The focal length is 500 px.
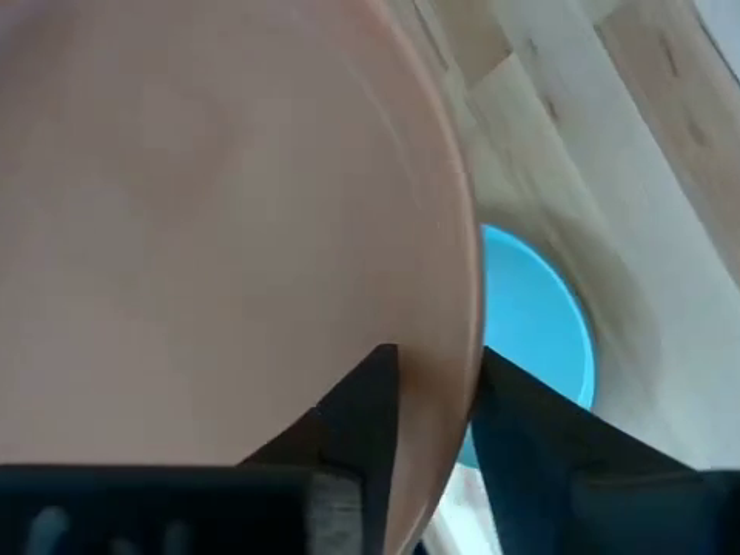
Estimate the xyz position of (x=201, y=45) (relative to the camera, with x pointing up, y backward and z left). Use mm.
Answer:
(59, -128, 43)

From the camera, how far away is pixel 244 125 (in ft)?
0.42

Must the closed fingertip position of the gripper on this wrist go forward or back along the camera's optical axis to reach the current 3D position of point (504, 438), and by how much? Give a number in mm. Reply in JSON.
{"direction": "back", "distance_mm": 32}

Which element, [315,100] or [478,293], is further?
[315,100]

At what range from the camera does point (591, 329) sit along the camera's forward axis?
0.30 metres

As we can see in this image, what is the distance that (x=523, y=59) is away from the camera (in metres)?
0.30

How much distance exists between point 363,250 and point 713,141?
8.76 inches

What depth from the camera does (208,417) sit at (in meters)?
0.14

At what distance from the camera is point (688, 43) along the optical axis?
0.24 m

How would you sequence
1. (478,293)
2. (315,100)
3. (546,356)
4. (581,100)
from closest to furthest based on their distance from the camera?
1. (478,293)
2. (315,100)
3. (581,100)
4. (546,356)

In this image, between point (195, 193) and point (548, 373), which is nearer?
point (195, 193)

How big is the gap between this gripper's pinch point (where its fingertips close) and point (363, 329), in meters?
0.02

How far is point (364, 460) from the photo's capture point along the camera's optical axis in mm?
61

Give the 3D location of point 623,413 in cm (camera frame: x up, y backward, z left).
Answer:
(-8.5, -30.0, -15.7)

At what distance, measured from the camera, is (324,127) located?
4.67 inches

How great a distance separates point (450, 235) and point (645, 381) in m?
0.25

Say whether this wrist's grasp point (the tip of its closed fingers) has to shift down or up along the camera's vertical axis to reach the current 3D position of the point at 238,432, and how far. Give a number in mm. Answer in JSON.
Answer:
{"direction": "down", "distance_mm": 23}

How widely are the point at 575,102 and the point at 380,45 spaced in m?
0.23

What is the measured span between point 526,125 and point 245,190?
9.11 inches

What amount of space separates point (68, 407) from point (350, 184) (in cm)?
11.4

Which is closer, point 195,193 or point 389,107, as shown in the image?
point 389,107

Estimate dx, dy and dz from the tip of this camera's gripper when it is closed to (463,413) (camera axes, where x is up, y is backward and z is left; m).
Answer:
(-0.005, 0.018, -0.002)

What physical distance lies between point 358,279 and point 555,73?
23.8 cm

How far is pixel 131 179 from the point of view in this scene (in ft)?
0.48

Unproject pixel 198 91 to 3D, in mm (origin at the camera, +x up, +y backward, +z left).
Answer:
(49, -133, 45)

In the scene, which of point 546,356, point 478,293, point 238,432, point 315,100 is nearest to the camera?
point 478,293

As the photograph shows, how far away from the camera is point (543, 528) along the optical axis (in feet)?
0.21
